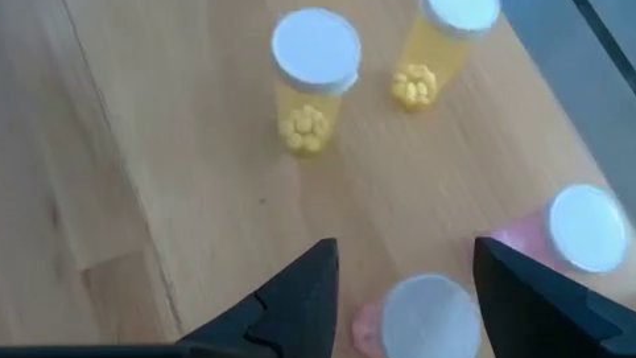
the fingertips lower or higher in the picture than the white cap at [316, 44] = Lower
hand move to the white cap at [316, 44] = Left: 2.7 cm, then up: 4.9 cm, then forward: 3.6 cm
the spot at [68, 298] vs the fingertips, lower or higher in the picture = Lower
